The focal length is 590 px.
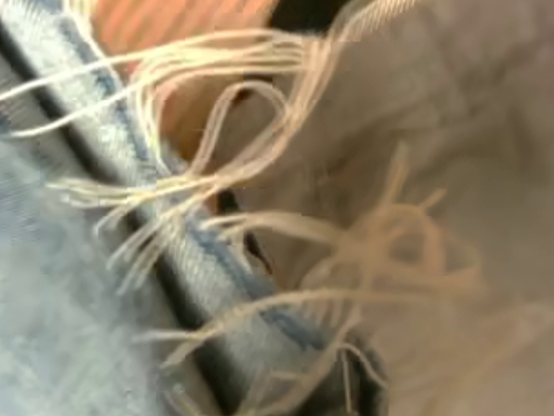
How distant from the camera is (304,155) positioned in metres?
0.279

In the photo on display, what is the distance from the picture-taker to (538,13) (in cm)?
23.8

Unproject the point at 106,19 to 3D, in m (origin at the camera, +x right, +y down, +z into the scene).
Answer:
(-0.084, -0.092, 0.294)

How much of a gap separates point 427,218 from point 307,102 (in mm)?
76

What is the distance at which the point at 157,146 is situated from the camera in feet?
0.990

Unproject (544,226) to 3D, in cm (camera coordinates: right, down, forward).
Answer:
(11.4, 0.8, 25.4)

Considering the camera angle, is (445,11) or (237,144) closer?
(445,11)

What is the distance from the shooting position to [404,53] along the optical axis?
25.7cm

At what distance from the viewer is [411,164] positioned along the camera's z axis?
0.263 metres

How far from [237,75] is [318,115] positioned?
0.146 feet

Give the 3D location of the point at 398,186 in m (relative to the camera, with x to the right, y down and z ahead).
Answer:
(0.054, -0.009, 0.267)

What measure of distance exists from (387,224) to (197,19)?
13.2 centimetres

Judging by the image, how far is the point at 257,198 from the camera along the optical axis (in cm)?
28.9

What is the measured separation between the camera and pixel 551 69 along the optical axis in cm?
24.1

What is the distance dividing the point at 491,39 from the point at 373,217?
8.9 centimetres

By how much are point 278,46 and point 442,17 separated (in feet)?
0.238

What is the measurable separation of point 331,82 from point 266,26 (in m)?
0.042

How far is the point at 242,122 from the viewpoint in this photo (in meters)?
0.288

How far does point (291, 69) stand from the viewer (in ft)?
0.905

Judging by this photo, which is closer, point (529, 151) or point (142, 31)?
point (529, 151)
